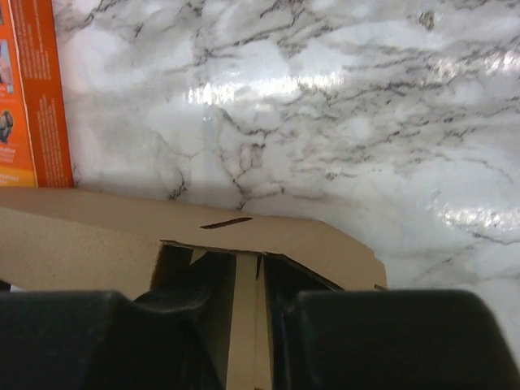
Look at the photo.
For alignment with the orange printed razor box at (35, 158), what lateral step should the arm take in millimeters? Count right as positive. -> -119
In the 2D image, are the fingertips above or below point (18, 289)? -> above
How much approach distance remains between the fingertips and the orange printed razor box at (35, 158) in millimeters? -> 49
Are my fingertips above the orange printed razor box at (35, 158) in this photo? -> no
